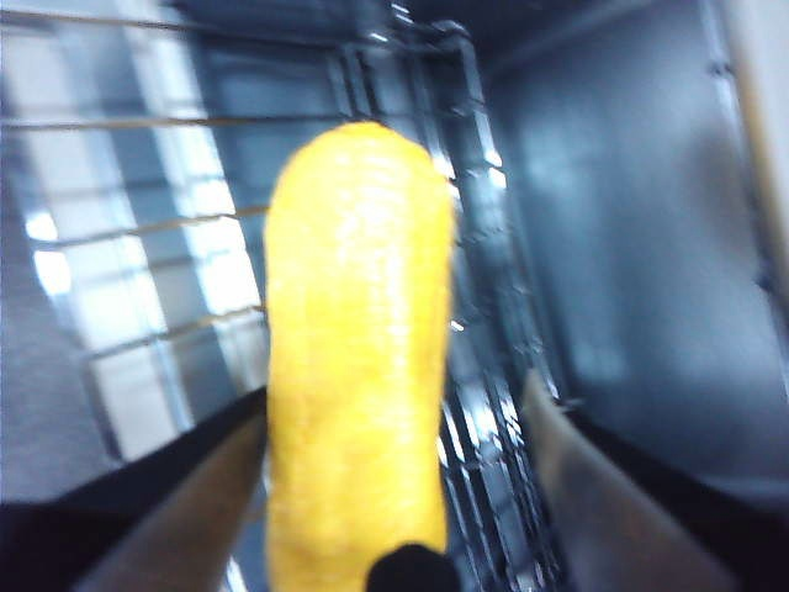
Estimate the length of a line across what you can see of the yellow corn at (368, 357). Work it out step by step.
Physical size ≈ 3.7 cm
Edge pixels: (269, 357), (445, 357)
Apparent size = 445 - 269 = 176 px
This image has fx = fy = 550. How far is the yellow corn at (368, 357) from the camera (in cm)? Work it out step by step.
Depth = focal length × physical size / apparent size = 550 × 3.7 / 176 = 11.6 cm
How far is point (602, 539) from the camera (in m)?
0.10
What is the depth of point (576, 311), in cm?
28.8
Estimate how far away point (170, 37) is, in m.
0.19
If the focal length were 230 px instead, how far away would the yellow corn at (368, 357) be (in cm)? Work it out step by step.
Depth = focal length × physical size / apparent size = 230 × 3.7 / 176 = 4.8 cm
